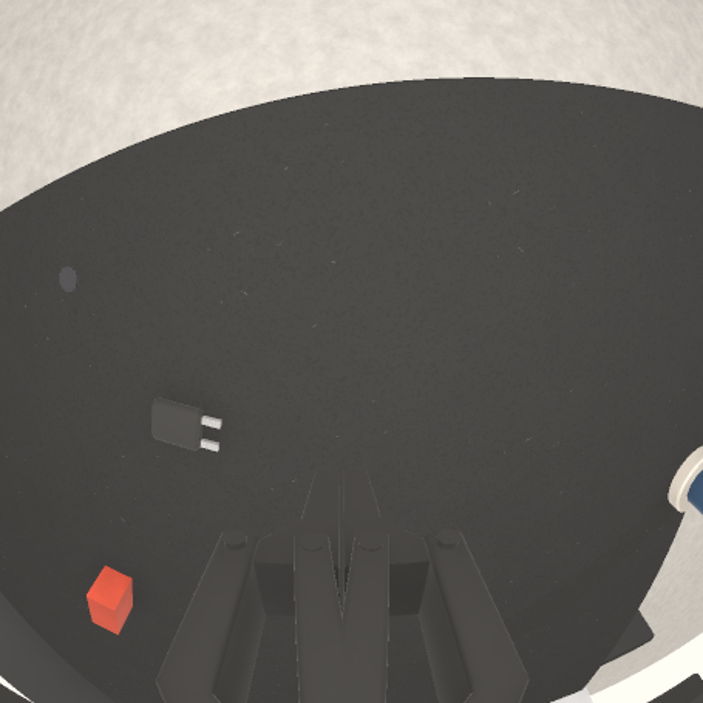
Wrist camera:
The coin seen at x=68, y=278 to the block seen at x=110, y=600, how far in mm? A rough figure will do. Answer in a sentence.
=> The estimated distance from the block seen at x=110, y=600 to the coin seen at x=68, y=278 is 360 mm.
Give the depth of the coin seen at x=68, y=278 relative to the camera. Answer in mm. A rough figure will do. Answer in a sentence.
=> The distance between the lens and the coin seen at x=68, y=278 is 248 mm.
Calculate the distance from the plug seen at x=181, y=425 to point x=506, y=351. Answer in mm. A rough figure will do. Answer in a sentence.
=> The segment joining the plug seen at x=181, y=425 and point x=506, y=351 has a length of 258 mm.
